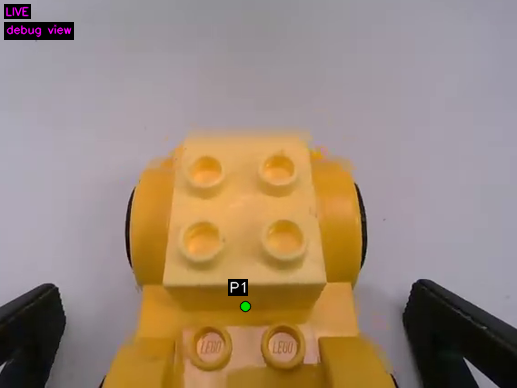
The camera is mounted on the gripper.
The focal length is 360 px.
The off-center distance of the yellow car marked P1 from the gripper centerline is 0.2 cm to the right.
